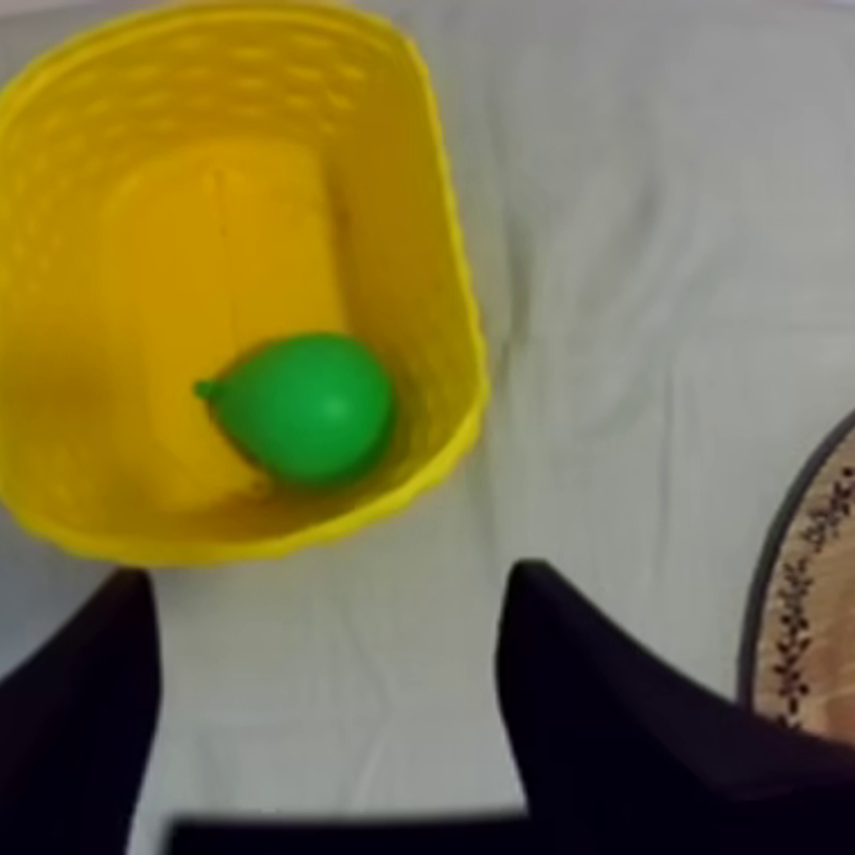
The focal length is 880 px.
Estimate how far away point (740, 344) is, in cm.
43.3
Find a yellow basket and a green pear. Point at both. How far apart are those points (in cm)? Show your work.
Yellow basket: pixel (44, 226), depth ~ 38.2 cm
Green pear: pixel (305, 410), depth ~ 37.7 cm
Difference in the image plane ~ 14.7 cm
Depth difference = 38.2 - 37.7 = 0.5 cm
Distance = sqrt(difference in the image plane**2 + depth difference**2) = sqrt(14.7**2 + 0.5**2) = 14.7 cm
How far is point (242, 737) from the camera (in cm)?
41.3
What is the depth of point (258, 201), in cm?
44.1
